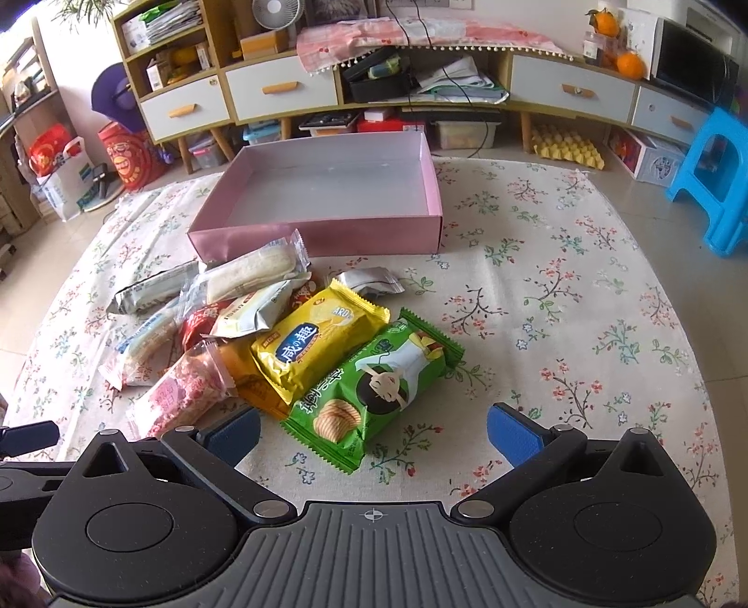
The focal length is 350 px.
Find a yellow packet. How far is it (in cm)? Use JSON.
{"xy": [336, 322], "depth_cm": 22.7}
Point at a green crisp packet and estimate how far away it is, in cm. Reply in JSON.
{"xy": [359, 397], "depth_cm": 20.2}
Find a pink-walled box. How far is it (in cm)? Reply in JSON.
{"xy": [356, 193], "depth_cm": 40.1}
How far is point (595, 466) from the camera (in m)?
0.074
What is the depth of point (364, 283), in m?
0.287
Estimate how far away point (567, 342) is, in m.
0.257
